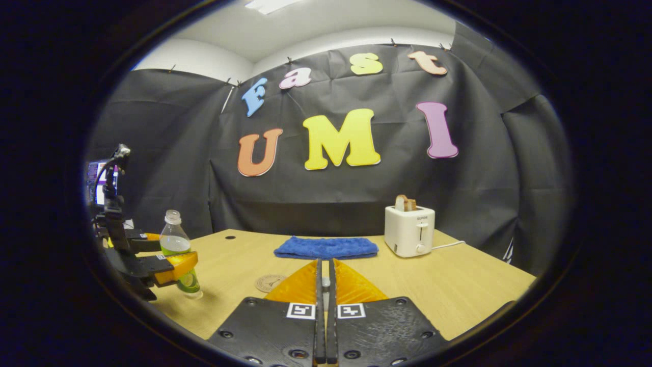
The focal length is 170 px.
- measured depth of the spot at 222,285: 26.2 centimeters
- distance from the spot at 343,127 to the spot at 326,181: 29.7 centimeters
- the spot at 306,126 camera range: 76.5 centimeters
